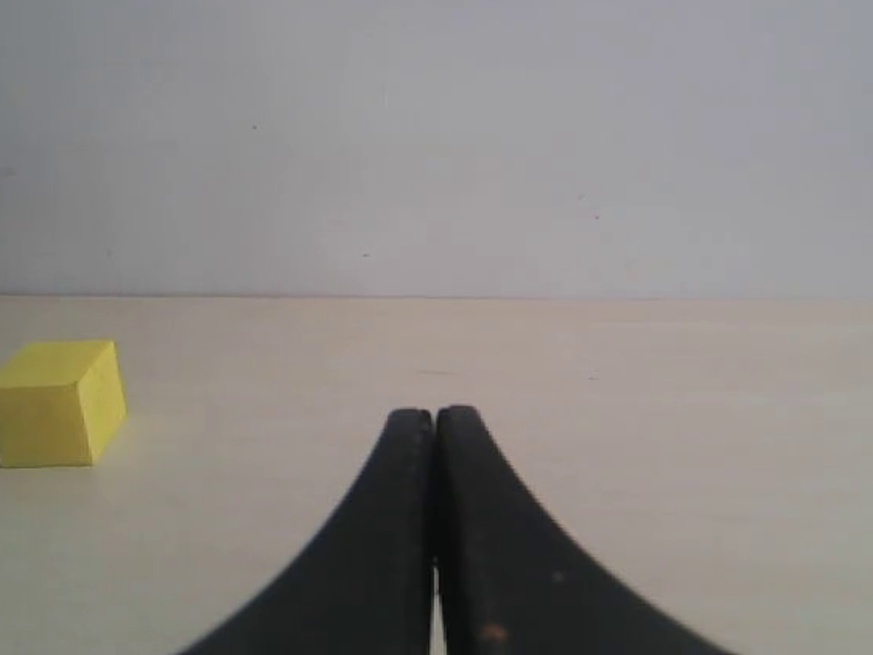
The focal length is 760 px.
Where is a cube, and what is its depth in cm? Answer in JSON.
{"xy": [55, 402], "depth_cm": 43.8}
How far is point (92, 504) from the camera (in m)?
0.420
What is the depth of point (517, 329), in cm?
62.9
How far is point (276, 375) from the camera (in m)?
0.558
